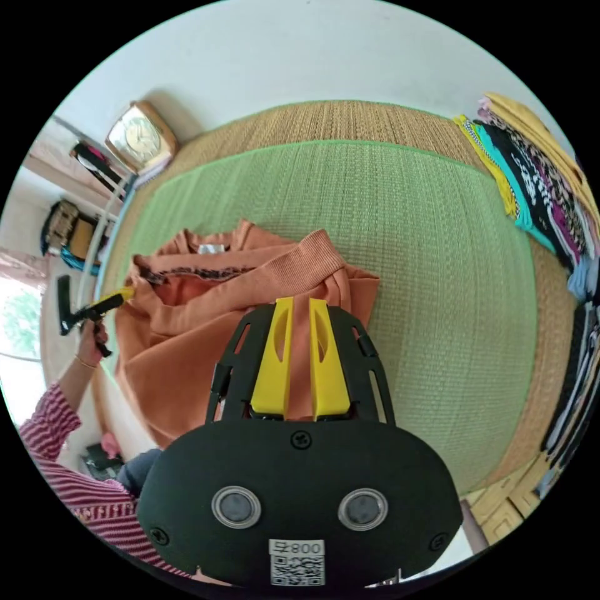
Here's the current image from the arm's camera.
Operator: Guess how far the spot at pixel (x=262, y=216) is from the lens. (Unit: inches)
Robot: approx. 12.1 in
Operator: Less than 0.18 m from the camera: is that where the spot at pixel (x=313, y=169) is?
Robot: no
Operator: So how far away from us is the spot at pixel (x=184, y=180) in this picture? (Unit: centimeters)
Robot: approx. 40.6 cm
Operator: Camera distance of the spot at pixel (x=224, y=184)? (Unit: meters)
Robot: approx. 0.351 m
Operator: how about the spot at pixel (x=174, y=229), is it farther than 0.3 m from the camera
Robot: yes
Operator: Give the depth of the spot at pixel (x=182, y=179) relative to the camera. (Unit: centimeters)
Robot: approx. 41.1 cm
